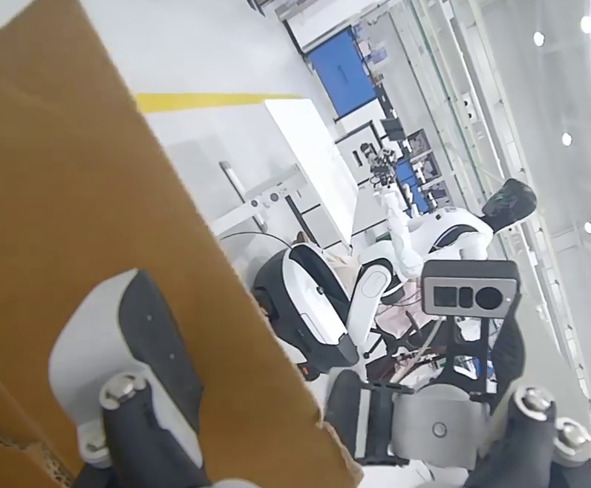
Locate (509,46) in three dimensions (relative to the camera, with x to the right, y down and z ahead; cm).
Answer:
(406.3, -380.5, 659.4)

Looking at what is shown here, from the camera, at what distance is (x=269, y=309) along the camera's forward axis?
175.7 cm

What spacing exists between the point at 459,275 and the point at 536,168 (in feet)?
27.914

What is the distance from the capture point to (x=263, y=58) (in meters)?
4.491

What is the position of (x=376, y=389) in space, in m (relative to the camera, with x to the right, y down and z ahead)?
(0.048, 0.088, 0.203)

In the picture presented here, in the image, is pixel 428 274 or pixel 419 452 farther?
pixel 428 274

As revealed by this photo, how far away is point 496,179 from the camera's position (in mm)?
7307

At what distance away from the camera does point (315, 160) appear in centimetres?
153.5

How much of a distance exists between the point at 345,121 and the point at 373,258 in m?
6.234

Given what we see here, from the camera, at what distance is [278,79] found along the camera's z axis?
15.260ft

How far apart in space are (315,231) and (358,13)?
5.384 metres

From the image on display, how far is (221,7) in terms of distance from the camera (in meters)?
3.870

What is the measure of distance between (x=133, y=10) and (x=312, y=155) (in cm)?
156.8

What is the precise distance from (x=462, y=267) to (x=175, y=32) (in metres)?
2.950

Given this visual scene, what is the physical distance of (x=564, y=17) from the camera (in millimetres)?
5883

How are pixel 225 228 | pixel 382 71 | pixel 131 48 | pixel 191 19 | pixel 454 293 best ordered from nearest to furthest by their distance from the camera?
pixel 454 293 < pixel 225 228 < pixel 131 48 < pixel 191 19 < pixel 382 71

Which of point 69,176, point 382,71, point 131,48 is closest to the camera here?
point 69,176

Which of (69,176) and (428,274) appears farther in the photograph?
(428,274)

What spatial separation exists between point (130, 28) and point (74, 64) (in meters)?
2.421

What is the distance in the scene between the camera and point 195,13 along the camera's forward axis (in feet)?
10.236

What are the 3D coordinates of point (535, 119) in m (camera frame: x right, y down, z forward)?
(4.783, -2.530, 6.784)

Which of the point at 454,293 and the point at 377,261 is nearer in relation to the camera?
the point at 454,293

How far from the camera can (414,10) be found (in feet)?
23.153
